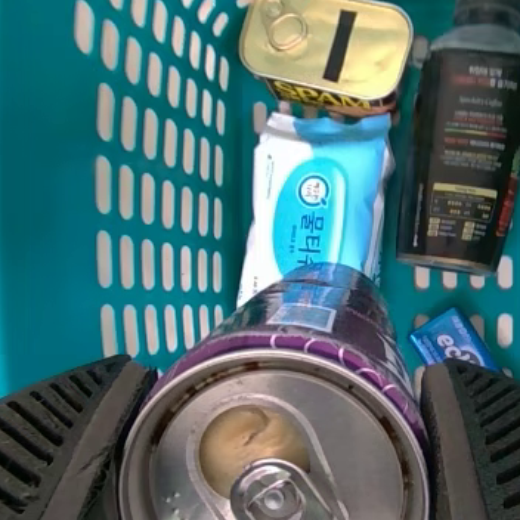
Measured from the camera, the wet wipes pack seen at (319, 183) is 13.2 inches away.
